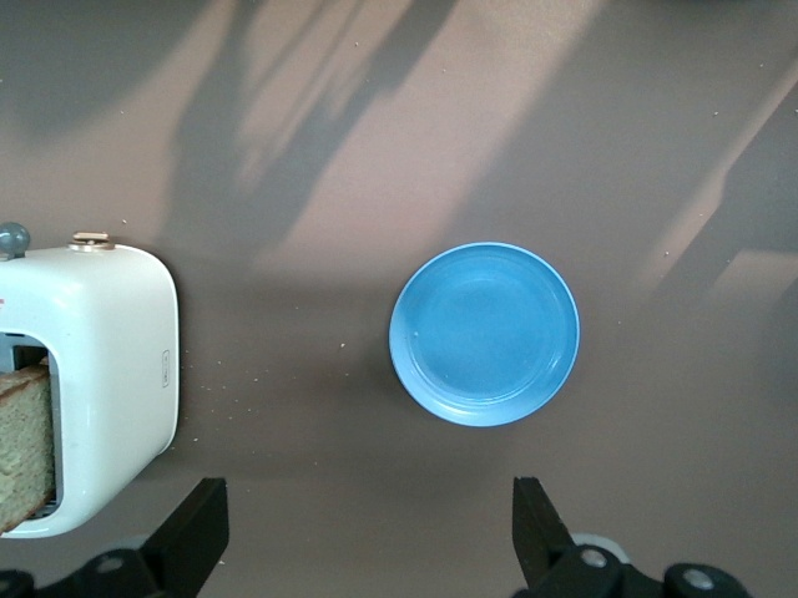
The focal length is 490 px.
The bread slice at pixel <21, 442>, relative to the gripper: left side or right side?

left

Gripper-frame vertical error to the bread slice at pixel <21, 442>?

5.4 cm down

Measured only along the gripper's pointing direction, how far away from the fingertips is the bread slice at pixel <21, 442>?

17.9 cm

